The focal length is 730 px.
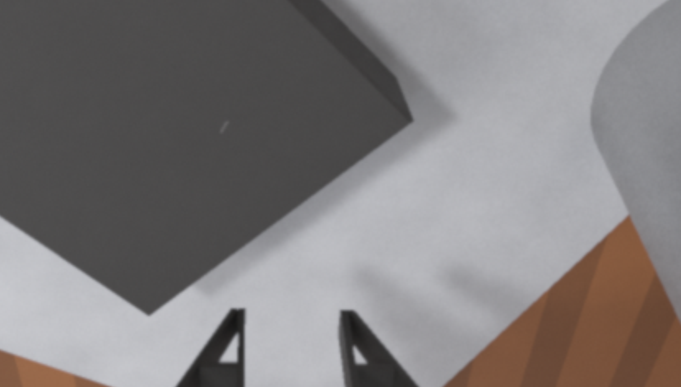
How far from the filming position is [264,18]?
5.73 inches

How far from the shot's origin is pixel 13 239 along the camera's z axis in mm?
199

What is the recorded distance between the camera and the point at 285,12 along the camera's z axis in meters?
0.145

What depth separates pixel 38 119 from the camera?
0.152 meters

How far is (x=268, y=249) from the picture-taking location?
0.213 metres

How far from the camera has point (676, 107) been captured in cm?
15.8

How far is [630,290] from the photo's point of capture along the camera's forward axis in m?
0.243

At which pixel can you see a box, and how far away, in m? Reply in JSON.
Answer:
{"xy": [63, 20], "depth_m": 0.139}
